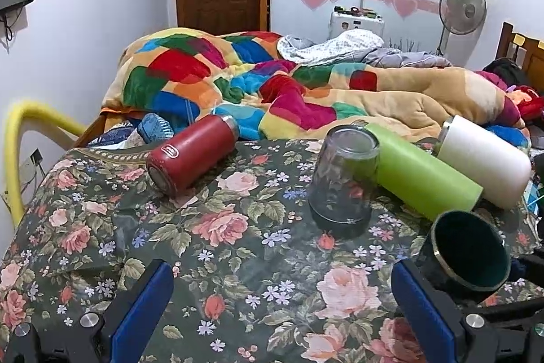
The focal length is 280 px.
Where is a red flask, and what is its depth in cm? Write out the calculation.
Location: (193, 150)
Edge pixels: (180, 131), (208, 171)
Size in the image = √((208 - 180)² + (171 - 131)²) = 49 px
True size ≈ 5.9 cm
Depth = focal length × true size / size in the image = 280 × 5.9 / 49 = 33.7 cm
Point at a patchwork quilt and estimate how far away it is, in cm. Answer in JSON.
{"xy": [178, 73], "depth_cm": 64.6}
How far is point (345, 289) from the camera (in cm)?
23.2
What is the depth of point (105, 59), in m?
1.400
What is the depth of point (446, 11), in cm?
128.6
